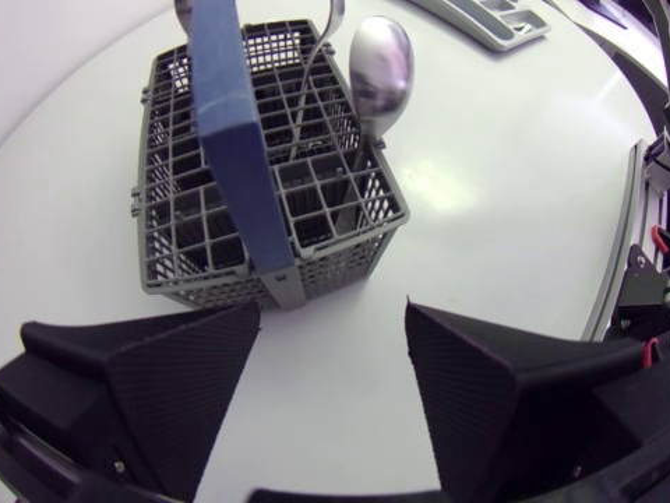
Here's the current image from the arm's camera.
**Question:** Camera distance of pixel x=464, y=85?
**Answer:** 37 cm

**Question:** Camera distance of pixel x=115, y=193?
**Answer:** 30 cm

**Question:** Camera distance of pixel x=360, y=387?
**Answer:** 24 cm

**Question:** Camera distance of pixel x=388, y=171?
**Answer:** 18 cm

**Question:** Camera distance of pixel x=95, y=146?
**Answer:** 32 cm

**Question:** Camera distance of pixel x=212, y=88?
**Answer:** 7 cm

